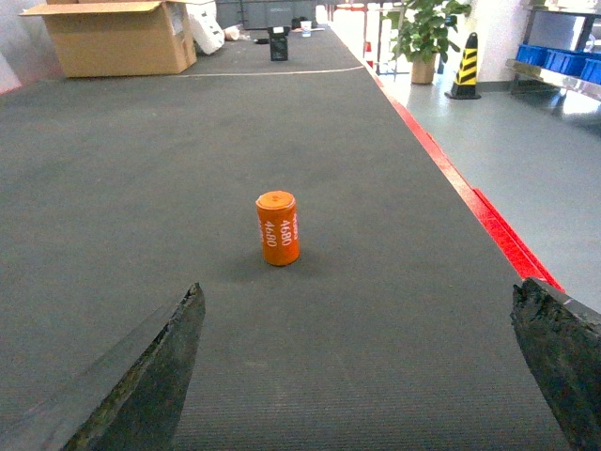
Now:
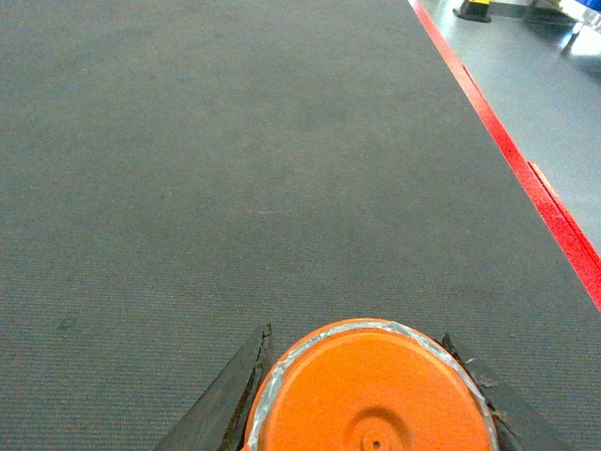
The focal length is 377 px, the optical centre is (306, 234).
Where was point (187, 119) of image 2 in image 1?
[228, 190]
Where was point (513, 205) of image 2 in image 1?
[458, 215]
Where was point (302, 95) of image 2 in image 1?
[306, 167]
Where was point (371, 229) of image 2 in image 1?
[354, 238]
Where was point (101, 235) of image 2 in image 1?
[183, 257]
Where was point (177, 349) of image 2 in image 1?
[235, 306]
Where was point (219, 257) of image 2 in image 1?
[256, 261]
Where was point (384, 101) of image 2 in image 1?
[365, 164]
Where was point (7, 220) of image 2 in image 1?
[128, 254]
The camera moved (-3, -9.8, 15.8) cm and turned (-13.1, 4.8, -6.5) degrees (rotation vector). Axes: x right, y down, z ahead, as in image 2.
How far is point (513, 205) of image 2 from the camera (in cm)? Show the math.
Same point in image 1: (458, 215)
Lens distortion: small
Without the rotation = (458, 215) rotated by (13.1, -4.8, 6.5) degrees = (433, 144)
Shift in x = 433 − 513 = -80 px
Pixels from centre = 433 − 306 = 127 px
Depth = (focal length × move right − pixels from centre × move ahead) ÷ shift = (377 × (-3) − 127 × 15.8) ÷ (-80) = (-1131 − 2006.6) ÷ (-80) = -3137.6 ÷ (-80) = 39.2 cm
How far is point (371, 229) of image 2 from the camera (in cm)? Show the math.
Same point in image 1: (354, 238)
Lens distortion: small
Without the rotation = (354, 238) rotated by (13.1, -4.8, 6.5) degrees = (327, 155)
Shift in y = 155 − 229 = -74 px
Pixels from centre = 155 − 234 = -79 px
Depth = (focal length × move down − pixels from centre × move ahead) ÷ shift = (377 × (-9.8) − (-79) × 15.8) ÷ (-74) = (-3694.6 − (-1248.2)) ÷ (-74) = -2446.4 ÷ (-74) = 33.1 cm
